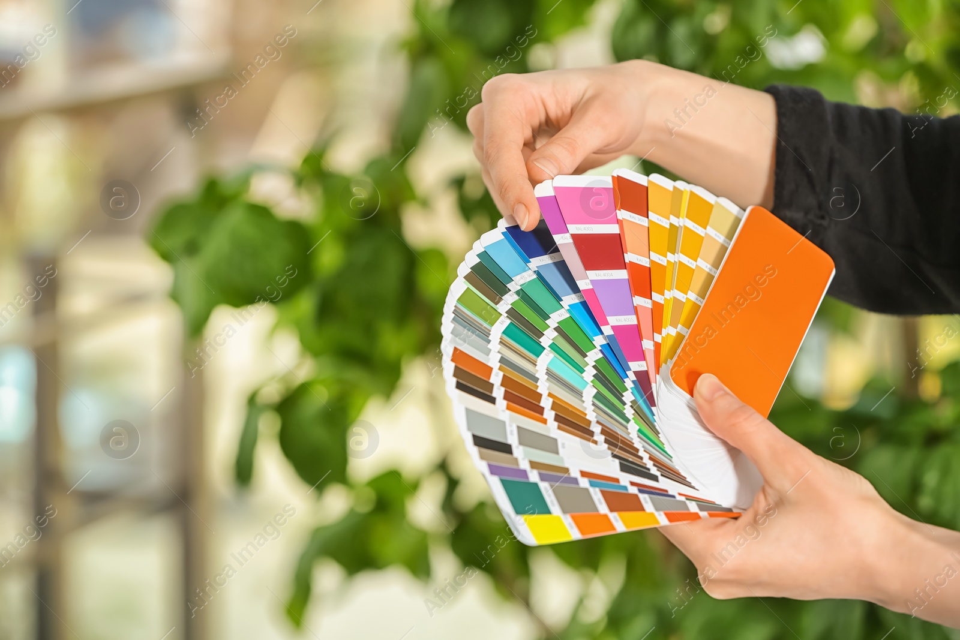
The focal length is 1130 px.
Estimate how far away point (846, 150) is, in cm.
67.2
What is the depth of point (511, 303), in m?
0.567
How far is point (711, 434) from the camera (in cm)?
58.1
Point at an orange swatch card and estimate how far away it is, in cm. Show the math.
Location: (756, 312)
Edge pixels: (691, 394), (793, 231)
Size in the image = √((793 - 691)² + (394 - 231)²) = 192 px
Actual size ≈ 10.0 cm
Depth = focal length × actual size / size in the image = 1130 × 10.0 / 192 = 58.9 cm
